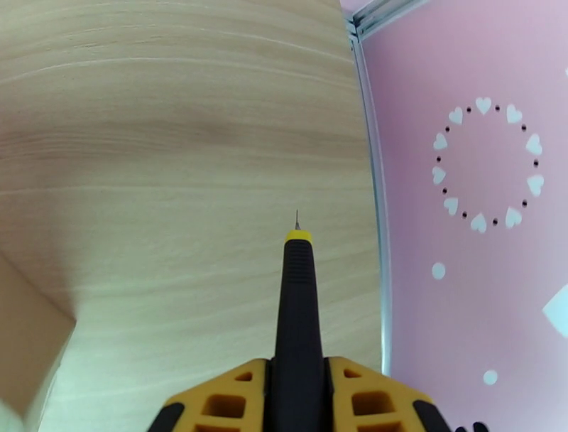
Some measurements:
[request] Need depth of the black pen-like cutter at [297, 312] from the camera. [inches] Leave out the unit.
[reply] 3.7
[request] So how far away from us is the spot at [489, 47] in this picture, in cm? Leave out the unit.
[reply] 26.3
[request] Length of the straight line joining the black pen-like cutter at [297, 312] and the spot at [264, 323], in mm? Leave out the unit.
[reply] 200
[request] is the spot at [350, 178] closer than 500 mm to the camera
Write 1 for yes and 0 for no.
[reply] 1
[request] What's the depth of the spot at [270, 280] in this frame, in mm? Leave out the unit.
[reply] 286
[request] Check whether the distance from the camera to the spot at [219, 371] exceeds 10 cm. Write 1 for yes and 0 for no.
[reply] 1
